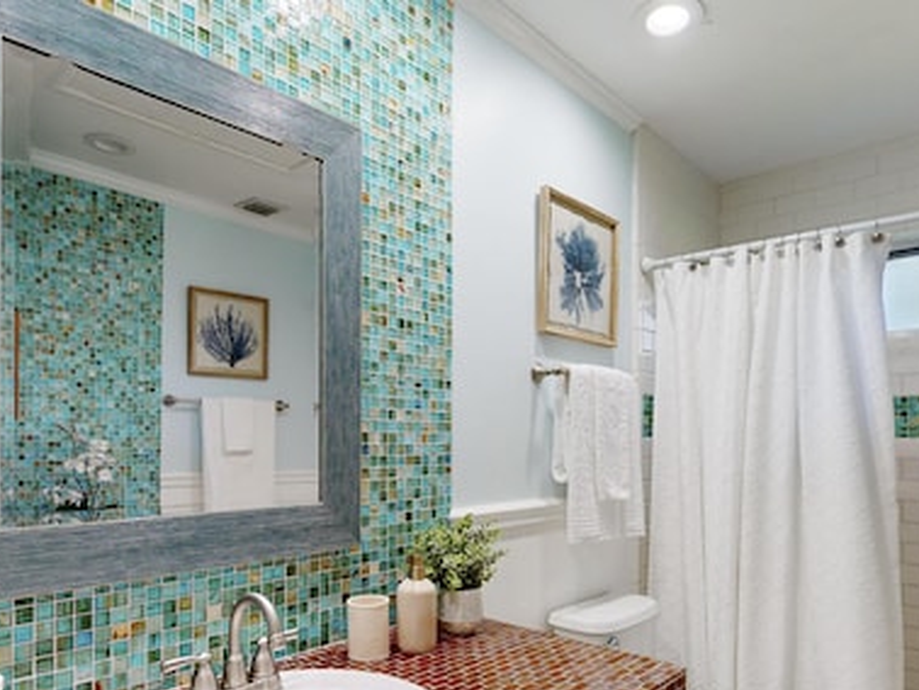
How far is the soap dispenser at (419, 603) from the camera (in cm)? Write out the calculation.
Endpoints: (416, 553), (416, 655)
Real span ≈ 20.6 cm
Span in pixels = 655 − 553 = 102 px
Focal length ≈ 680 px
Depth = focal length × real span / span in pixels = 680 × 20.6 / 102 = 137.3 cm
